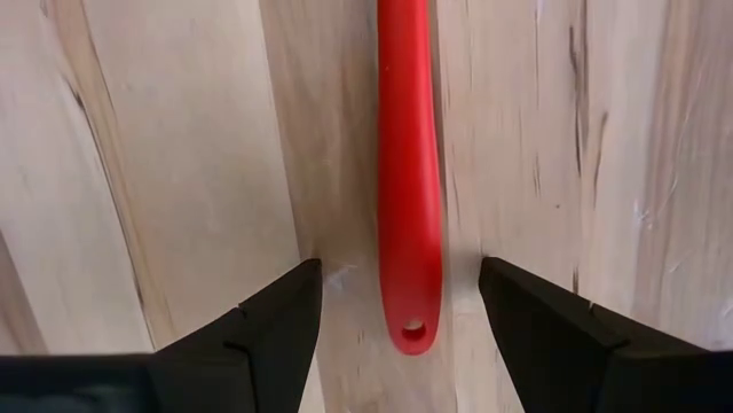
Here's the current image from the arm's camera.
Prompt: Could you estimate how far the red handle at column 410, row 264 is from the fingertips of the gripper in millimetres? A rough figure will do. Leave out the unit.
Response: 15

